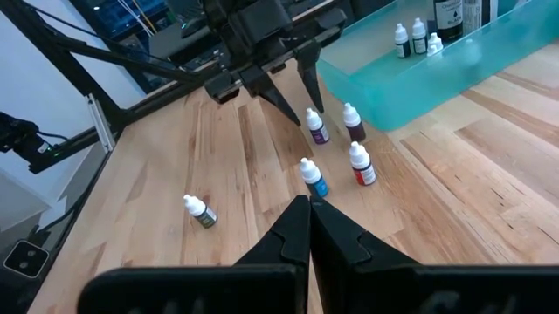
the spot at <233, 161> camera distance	40.8 cm
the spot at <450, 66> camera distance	29.1 cm
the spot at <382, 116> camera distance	30.8 cm
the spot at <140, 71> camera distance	67.8 cm
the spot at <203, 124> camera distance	55.0 cm
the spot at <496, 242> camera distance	19.7 cm
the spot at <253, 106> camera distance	51.4 cm
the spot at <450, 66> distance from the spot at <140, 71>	65.8 cm
